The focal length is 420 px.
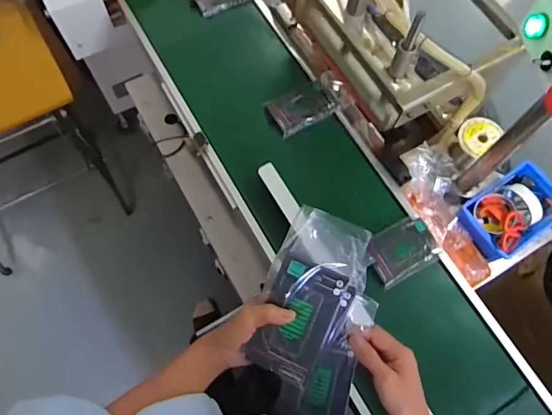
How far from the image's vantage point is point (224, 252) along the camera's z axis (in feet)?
2.834

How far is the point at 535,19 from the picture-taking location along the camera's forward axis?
0.536 m

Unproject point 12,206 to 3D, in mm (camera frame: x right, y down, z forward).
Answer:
(-921, -3, 1484)

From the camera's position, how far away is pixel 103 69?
1474mm

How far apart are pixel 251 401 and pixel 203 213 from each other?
0.418 metres

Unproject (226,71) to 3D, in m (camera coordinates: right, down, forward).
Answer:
(-0.140, -0.386, 1.204)

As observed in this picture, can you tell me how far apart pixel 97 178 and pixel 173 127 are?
28.83 inches

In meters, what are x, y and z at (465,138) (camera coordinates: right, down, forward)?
(0.390, -0.142, 0.874)

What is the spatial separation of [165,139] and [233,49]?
402mm

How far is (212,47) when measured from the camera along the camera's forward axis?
1.177 meters

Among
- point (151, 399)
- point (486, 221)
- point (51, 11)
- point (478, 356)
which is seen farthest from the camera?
point (51, 11)

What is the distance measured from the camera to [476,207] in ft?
2.840

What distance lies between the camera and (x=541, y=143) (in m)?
1.193

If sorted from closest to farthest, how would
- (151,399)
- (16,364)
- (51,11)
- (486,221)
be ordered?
(151,399) → (486,221) → (51,11) → (16,364)

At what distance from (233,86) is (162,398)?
0.924 m

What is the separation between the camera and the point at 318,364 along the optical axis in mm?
508

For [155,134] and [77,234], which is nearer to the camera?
[155,134]

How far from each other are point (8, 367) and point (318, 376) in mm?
1423

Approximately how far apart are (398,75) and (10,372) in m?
1.583

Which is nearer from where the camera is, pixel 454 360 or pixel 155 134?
pixel 454 360

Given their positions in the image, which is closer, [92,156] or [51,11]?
[51,11]

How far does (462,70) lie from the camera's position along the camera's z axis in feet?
2.217

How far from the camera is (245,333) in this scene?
0.487 metres
